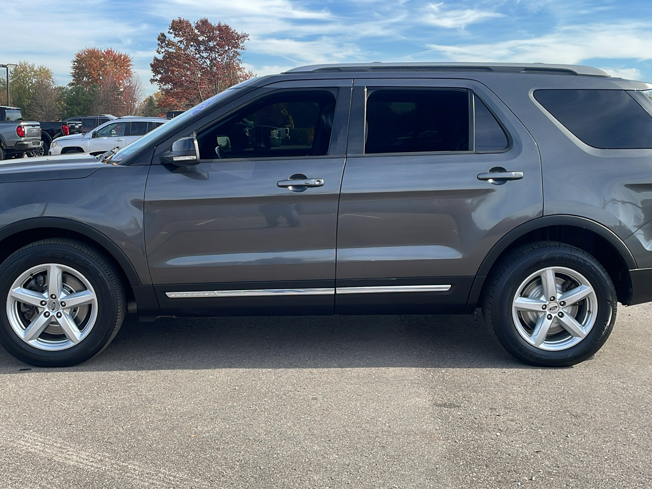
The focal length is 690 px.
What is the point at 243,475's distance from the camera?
9.81 ft

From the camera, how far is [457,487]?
2918 mm

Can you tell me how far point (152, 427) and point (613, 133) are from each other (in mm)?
3275

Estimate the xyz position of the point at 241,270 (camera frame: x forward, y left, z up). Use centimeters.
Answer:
(422, 52, -16)

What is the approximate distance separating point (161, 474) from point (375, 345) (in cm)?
211

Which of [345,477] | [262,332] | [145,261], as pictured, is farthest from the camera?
[262,332]

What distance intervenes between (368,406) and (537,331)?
1302 millimetres

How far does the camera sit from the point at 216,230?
4181 millimetres

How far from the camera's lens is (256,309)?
4.33 m

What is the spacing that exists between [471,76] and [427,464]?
98.1 inches

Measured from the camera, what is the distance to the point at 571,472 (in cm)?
304

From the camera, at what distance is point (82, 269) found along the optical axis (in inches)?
165

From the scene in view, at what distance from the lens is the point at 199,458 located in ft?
10.3

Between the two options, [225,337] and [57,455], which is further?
[225,337]

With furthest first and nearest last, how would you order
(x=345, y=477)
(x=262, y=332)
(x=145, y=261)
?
(x=262, y=332)
(x=145, y=261)
(x=345, y=477)

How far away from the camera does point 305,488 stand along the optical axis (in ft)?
9.50

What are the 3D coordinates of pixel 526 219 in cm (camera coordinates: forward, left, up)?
(427, -124, 16)

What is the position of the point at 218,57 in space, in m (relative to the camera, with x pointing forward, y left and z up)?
(44.83, 7.01, 12.23)

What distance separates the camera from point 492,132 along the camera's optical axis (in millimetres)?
4334

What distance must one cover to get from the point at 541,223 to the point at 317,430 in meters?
1.93

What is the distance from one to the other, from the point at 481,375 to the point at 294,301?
1235mm

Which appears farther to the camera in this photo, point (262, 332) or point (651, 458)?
point (262, 332)

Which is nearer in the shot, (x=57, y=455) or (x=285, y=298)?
(x=57, y=455)
